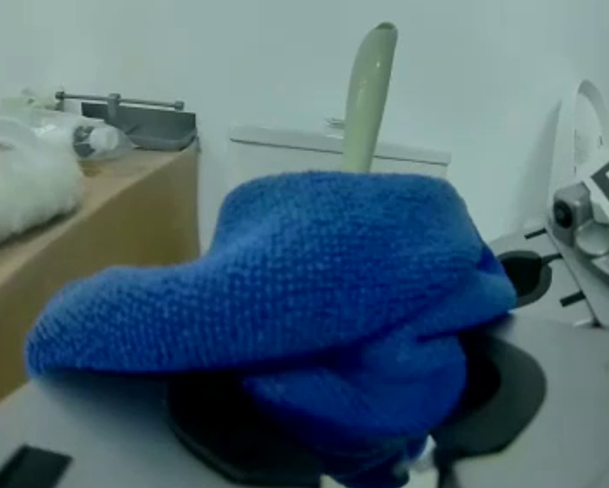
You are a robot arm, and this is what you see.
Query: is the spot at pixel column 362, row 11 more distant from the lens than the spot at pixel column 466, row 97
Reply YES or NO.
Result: NO
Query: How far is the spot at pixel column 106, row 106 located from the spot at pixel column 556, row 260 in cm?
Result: 66.3 centimeters
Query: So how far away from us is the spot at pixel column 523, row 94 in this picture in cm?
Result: 51.0 centimeters
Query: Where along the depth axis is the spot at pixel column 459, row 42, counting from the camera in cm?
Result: 43.4 centimeters
